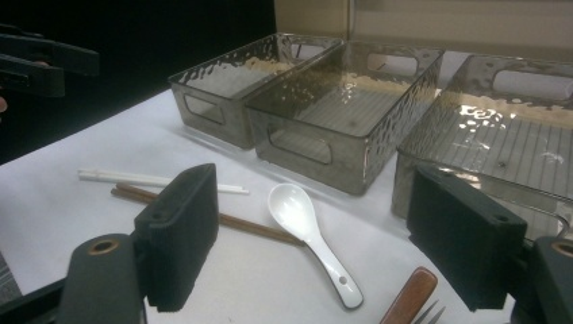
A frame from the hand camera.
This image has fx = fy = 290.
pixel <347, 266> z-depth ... 249mm
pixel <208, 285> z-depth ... 250mm
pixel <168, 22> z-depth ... 703mm
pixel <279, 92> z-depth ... 398mm
